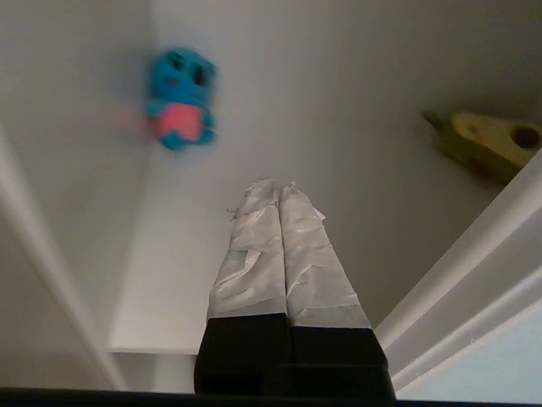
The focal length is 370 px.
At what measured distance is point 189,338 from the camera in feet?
1.477

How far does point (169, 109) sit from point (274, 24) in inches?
9.84

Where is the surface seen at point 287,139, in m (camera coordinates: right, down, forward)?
(0.033, -0.133, 0.776)

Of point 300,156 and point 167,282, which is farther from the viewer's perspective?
point 300,156

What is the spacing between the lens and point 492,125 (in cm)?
78.7

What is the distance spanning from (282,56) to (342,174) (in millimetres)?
260

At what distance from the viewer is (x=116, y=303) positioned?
45.6 centimetres

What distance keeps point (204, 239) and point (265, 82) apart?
37.4cm

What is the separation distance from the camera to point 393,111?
834 millimetres

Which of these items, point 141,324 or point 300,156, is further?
point 300,156

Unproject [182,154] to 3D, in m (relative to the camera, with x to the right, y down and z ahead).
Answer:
(-0.171, -0.095, 0.692)

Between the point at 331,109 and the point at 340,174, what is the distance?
7.01 inches

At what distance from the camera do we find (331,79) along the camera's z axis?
0.767 m

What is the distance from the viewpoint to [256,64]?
2.388ft

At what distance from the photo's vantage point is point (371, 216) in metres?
0.656

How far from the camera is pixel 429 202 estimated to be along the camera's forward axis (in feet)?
2.318

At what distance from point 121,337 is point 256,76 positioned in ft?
1.798

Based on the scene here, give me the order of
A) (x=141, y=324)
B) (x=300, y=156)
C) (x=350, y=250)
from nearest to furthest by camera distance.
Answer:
(x=141, y=324)
(x=350, y=250)
(x=300, y=156)

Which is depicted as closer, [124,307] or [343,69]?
[124,307]

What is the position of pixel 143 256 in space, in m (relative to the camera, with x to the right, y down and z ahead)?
(-0.187, 0.078, 0.518)

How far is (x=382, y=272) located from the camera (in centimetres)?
57.0

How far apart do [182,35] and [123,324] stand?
521 millimetres

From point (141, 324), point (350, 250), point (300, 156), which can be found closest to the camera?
point (141, 324)
